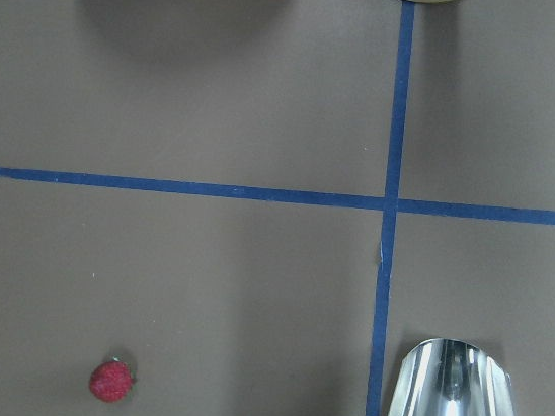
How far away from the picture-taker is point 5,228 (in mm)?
422

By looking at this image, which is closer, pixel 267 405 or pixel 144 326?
pixel 267 405

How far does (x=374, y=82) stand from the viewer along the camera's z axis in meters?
0.357

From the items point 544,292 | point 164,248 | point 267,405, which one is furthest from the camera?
point 164,248

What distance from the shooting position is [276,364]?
364 millimetres

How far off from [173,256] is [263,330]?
95 millimetres

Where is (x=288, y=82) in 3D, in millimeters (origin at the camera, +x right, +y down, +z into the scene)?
(9, -100, 372)

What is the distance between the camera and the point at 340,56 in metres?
0.364

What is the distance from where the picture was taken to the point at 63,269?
0.408 m

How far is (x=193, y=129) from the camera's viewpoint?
38.7 cm

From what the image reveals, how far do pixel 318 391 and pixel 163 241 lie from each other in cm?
17.0

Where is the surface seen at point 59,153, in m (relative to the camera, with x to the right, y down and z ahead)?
(-0.191, -0.048, 0.414)

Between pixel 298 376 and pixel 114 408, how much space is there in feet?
0.516

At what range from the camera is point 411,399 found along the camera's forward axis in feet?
1.075

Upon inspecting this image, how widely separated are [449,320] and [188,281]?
202mm

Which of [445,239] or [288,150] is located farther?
[288,150]

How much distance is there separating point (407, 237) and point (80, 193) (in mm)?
276

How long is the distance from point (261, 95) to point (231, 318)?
180 millimetres

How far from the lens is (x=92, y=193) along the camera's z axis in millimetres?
405

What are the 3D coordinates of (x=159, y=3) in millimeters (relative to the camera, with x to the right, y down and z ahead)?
(-101, -175, 399)

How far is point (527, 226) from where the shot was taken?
330 millimetres

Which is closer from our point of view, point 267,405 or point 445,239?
point 445,239

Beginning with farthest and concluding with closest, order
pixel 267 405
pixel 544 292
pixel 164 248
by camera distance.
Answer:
pixel 164 248
pixel 267 405
pixel 544 292
